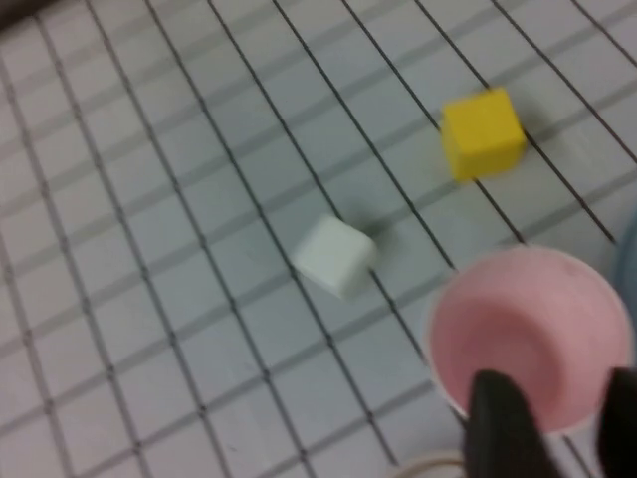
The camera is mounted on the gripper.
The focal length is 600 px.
(1) the camera and the point at x=111, y=110 more than 100 centimetres apart? (yes/no)
Solution: No
(2) Estimate the real-world distance between the point at x=189, y=168 and the point at x=60, y=323. (Unit: centimetres) No need to be exact. Number only.
Solution: 13
(3) Need depth of the point at x=346, y=415 from the camera. (Unit: centimetres) No need to be exact. Number only.
Solution: 33
(4) How far is the point at x=111, y=110 away from the point at x=346, y=415? (Unit: centimetres) No need to be exact. Number only.
Solution: 27
(5) Of the point at x=552, y=363 and the point at x=60, y=323, which has the smaller depth?
Solution: point at x=552, y=363
(6) Say how far the point at x=333, y=444 is from the point at x=219, y=405. (Unit: centimetres) No need to be exact. Number only.
Solution: 7
(7) Find the depth of the point at x=189, y=168. (Unit: centimetres) No need to be exact. Number only.
Solution: 40
